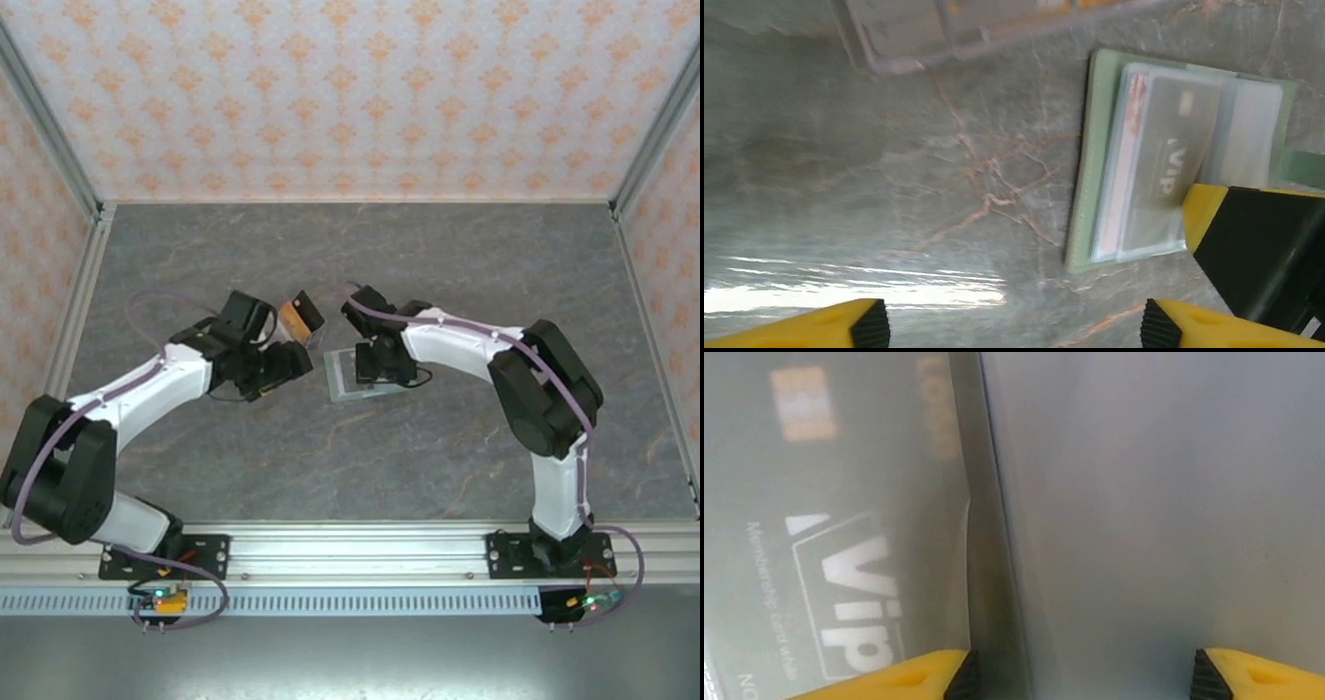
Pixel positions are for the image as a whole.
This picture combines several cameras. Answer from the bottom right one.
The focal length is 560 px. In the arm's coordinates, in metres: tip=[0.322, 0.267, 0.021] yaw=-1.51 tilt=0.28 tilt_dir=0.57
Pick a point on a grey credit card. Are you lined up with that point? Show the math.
Grey credit card: at (809, 540)
Where the gripper would land: (1089, 670)
Error right in the image ≈ -0.048 m
Error up in the image ≈ 0.022 m
Image right, in the arm's axes = (cos(yaw), sin(yaw)) = (cos(-1.51), sin(-1.51)) = (0.061, -0.998)
Image up, in the arm's axes = (-sin(yaw), cos(yaw)) = (0.998, 0.061)
Move = error right × image right + error up × image up = -0.048 × (0.061, -0.998) + 0.022 × (0.998, 0.061) = (0.019, 0.049) m
Goal = tip + move = (0.322, 0.267) + (0.019, 0.049) = (0.341, 0.316) m
Distance to move = √(0.019² + 0.049²) = 0.053 m
Lined up (within 0.02 m)? 0.053 ≥ 0.02, so no
